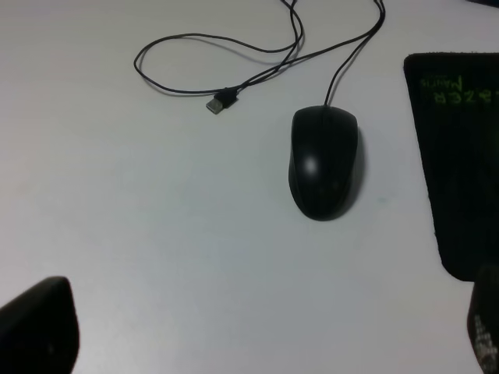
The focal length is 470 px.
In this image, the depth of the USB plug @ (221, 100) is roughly 45.9 cm.
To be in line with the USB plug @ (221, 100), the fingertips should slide 3.3 cm to the left.
